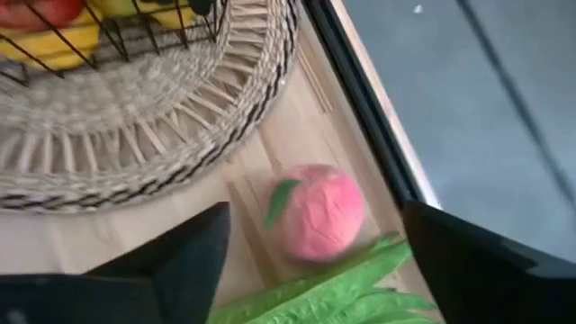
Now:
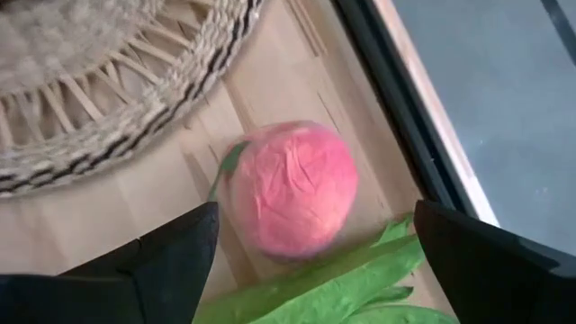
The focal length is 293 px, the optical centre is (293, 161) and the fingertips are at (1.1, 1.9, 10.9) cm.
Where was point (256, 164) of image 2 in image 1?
[306, 199]
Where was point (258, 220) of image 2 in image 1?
[305, 238]
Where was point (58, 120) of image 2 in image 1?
[133, 153]
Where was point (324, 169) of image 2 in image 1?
[347, 203]
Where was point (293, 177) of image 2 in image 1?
[330, 208]
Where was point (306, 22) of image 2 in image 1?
[317, 88]
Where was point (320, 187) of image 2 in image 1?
[345, 215]
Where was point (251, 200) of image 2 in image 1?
[302, 224]
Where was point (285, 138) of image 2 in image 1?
[323, 181]
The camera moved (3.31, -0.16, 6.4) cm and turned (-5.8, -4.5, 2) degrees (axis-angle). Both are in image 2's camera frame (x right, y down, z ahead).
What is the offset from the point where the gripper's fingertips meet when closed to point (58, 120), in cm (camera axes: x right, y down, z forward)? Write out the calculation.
Match in image 1: (133, 153)
Lens distortion: small
Corrected for the turn = (133, 153) rotated by (5.8, 4.5, -2) degrees = (160, 129)
Disparity in x = 160 − 58 = 102 px
Pixels from centre = 160 − 293 = -133 px
Depth = (focal length × move right − pixels from centre × move ahead) ÷ disparity = (293 × 3.31 − (-133) × 6.4) ÷ 102 = (969.83 − (-851.2)) ÷ 102 = 1821.03 ÷ 102 = 17.9 cm
Right of the camera ≈ -14.6 cm
Down from the camera ≈ -2.6 cm
Offset = (right, down, depth) − fingertips = (-14.6, -2.6, 17.9) − (1.1, 1.9, 10.9) = (-15.7, -4.5, 7.0) cm
If I closed now, would that point be between the fingertips? no
